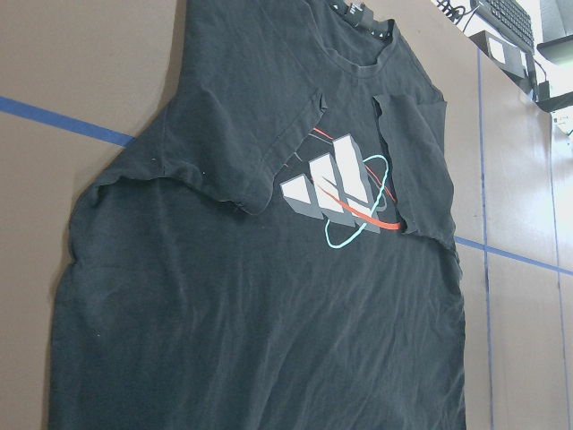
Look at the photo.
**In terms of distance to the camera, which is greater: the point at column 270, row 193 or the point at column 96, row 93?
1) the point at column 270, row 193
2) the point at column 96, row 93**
1

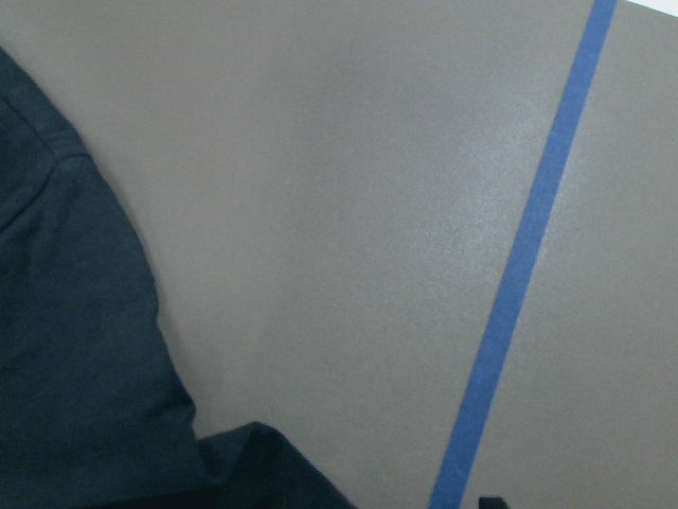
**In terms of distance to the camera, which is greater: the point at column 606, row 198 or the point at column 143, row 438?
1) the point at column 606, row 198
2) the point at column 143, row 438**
1

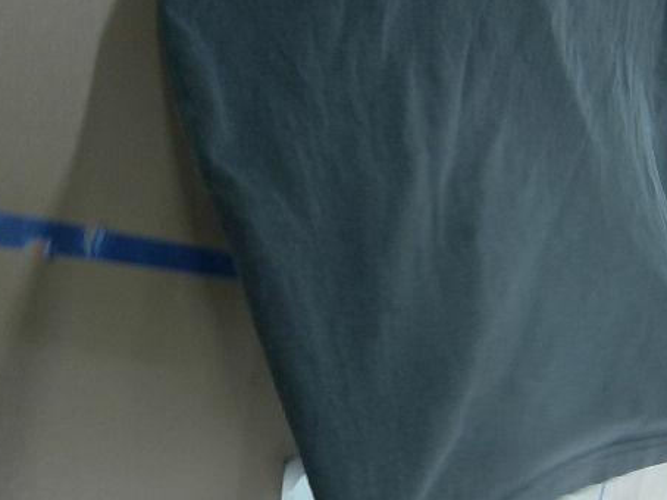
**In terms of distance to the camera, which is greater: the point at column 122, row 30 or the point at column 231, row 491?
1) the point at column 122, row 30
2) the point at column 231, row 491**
2

